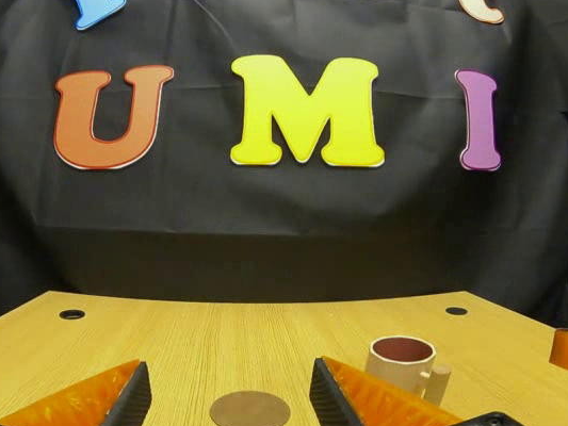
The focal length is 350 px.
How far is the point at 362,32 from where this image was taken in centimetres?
76.7

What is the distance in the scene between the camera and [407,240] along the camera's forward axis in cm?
76.6

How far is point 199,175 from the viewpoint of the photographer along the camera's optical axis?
702 mm

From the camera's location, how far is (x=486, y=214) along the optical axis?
2.588 ft

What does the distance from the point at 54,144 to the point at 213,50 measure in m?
0.452

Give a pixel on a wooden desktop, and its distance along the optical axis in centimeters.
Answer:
[198,346], 48.3 centimeters

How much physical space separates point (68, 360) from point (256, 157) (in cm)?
57.0

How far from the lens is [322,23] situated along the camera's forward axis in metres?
0.752

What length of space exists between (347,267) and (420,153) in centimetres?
35.3

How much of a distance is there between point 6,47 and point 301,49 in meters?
0.787

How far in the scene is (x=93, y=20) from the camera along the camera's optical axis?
65.6cm

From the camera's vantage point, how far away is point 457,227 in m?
0.783

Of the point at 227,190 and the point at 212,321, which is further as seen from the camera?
the point at 227,190

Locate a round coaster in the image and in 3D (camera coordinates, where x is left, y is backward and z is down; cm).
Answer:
(249, 411), at (3.1, -32.3, 25.3)

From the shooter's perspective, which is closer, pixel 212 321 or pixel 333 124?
pixel 212 321

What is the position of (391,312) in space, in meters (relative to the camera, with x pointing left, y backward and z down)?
(-0.225, -0.646, 0.225)

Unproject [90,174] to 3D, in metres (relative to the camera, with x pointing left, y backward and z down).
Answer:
(0.423, -0.661, -0.104)

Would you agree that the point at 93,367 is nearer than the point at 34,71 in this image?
Yes

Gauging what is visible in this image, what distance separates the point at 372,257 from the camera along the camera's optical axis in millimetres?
755
